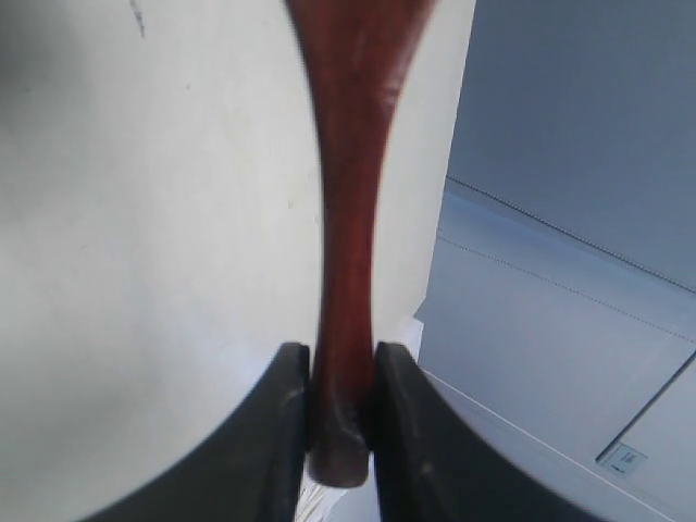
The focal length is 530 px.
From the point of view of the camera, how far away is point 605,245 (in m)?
0.841

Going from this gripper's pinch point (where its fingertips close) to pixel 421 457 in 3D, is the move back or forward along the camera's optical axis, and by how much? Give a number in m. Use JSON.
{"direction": "back", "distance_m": 0.047}

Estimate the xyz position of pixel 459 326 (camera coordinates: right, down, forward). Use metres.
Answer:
(0.233, 0.182, 1.107)

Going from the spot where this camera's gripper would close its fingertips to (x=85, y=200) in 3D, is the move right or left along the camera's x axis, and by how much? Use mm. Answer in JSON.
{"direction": "left", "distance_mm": 90}

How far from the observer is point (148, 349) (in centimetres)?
25.1

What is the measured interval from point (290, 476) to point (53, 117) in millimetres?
138

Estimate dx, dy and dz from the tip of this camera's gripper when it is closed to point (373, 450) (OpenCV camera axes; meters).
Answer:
(0.006, 0.011, -0.010)

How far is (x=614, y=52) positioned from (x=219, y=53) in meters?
0.587

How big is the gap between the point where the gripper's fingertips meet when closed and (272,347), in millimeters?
250

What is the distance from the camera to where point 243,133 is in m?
0.243

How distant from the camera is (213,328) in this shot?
0.291 metres

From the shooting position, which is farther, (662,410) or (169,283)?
(662,410)

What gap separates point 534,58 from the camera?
703 mm

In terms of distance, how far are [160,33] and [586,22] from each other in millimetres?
601

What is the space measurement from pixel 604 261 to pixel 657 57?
34.6 cm

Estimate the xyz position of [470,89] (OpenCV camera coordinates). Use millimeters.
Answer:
(182, -220, 793)

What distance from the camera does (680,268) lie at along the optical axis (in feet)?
2.601

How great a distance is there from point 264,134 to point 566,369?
923mm

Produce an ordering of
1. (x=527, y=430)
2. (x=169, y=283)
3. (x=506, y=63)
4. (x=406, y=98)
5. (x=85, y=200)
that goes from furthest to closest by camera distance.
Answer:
(x=527, y=430)
(x=506, y=63)
(x=406, y=98)
(x=169, y=283)
(x=85, y=200)

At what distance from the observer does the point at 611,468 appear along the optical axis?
3.787 feet

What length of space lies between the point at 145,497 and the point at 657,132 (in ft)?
2.486

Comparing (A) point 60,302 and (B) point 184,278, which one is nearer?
(A) point 60,302

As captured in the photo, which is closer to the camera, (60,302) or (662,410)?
(60,302)

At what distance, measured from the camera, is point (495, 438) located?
1300 millimetres

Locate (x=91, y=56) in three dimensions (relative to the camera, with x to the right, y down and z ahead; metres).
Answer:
(-0.079, -0.056, 0.167)

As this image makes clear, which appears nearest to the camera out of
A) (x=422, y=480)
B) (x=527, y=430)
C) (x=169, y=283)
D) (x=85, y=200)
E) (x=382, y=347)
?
(x=422, y=480)

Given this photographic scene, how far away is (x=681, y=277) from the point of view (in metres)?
0.802
